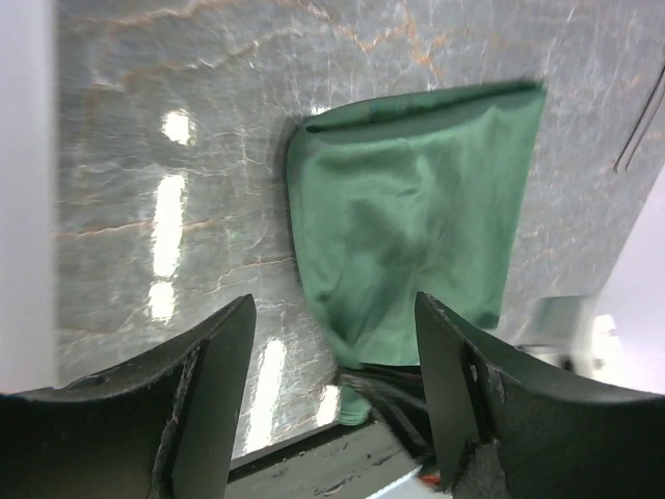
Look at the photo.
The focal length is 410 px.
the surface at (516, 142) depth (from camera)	34 cm
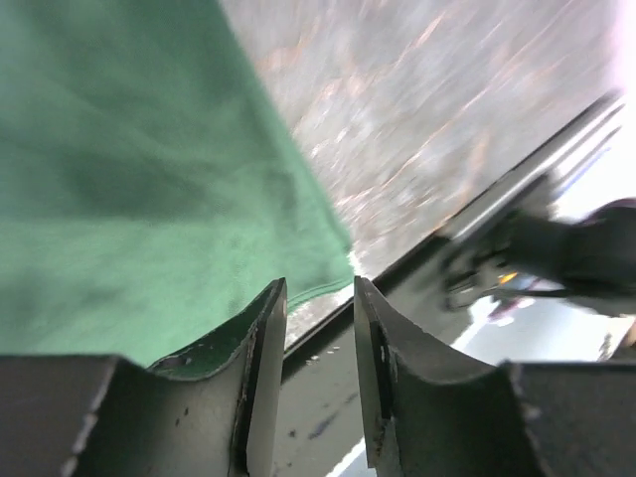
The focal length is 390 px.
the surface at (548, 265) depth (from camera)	34 cm
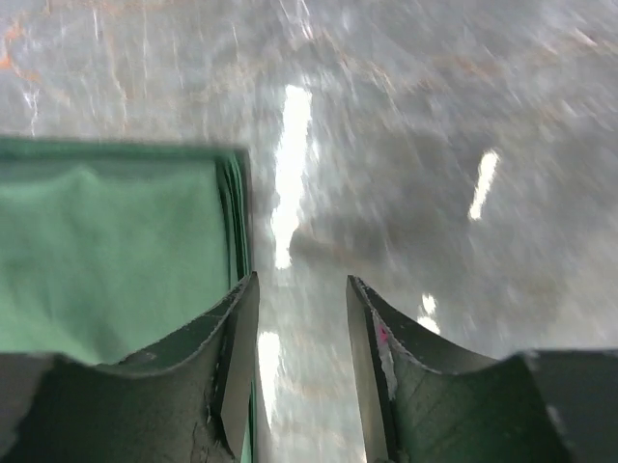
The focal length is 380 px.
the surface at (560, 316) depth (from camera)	14 cm
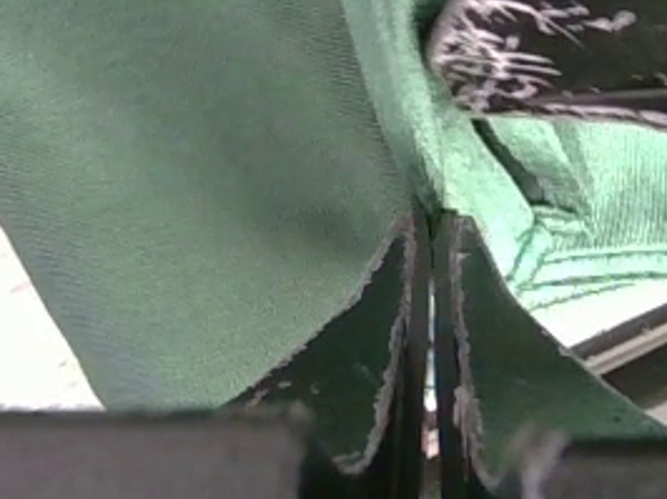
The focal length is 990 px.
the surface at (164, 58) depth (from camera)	15 cm
